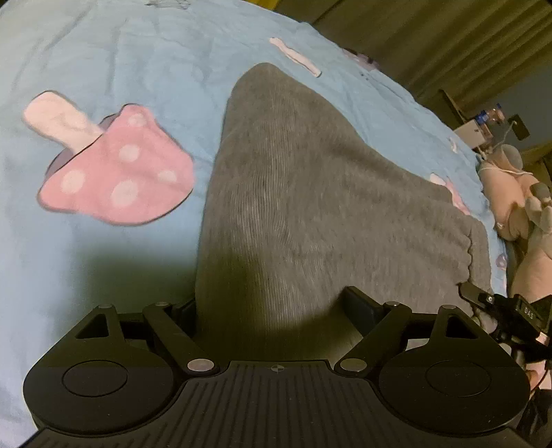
[INFO] pixel (259,275) or the blue bedsheet seen at (102,51) nearer camera: pixel (259,275)
[INFO] the gray pants seen at (310,193) camera depth: 17cm
[INFO] pixel (464,148) camera depth: 60cm
[INFO] distance camera to pixel (350,253): 17cm
[INFO] pixel (464,148) to the blue bedsheet seen at (102,51) straight line: 85cm
[INFO] pixel (389,87) to pixel (245,108) depth separation: 28cm
